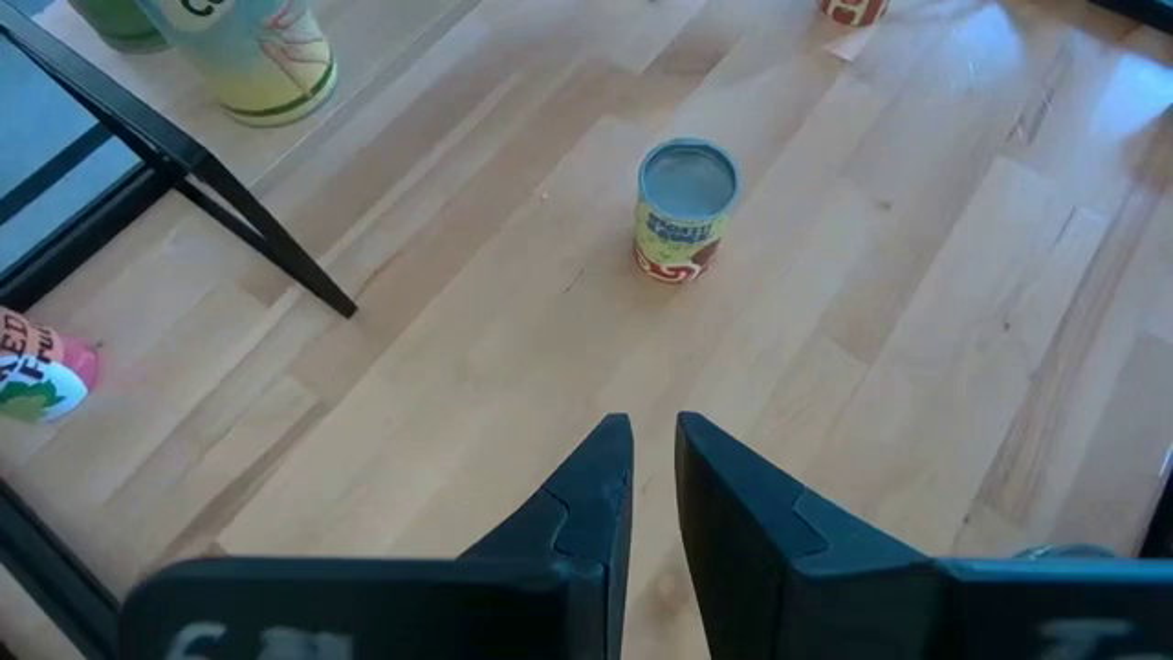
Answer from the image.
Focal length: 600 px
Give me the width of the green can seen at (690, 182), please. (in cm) Approximately 5.6 centimeters.
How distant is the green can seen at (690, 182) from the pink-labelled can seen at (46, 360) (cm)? Approximately 43.1 centimeters.
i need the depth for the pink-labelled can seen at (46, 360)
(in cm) Approximately 38.0 centimeters.
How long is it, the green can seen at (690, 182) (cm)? Approximately 9.9 centimeters.
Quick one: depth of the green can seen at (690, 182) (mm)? Approximately 379 millimeters.
